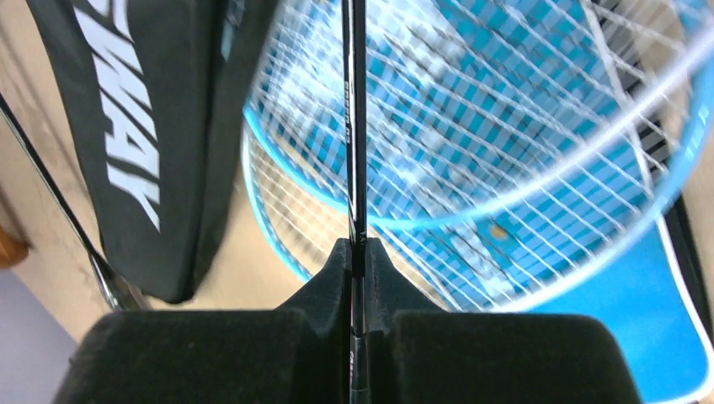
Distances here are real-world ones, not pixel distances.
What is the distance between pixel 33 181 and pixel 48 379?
408 millimetres

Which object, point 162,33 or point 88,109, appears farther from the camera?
point 88,109

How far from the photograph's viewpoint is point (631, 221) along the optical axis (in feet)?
0.52

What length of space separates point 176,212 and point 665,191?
0.30 meters

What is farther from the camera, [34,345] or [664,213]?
[34,345]

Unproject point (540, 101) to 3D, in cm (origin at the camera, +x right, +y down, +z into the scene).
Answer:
(7.4, -4.5, 15.3)

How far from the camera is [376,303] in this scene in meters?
0.08

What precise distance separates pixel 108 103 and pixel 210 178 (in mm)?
97

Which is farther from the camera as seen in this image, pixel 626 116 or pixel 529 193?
pixel 529 193

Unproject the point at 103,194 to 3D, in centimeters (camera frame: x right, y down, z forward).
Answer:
(-22.0, -1.2, 30.5)

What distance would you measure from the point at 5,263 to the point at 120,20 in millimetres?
391

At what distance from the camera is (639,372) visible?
0.20 m

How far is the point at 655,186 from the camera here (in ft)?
0.49

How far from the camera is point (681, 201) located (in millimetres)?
160

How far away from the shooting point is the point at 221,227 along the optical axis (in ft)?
0.93

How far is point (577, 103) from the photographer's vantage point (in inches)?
5.83

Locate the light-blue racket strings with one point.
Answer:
[522,126]

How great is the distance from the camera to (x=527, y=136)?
161 mm
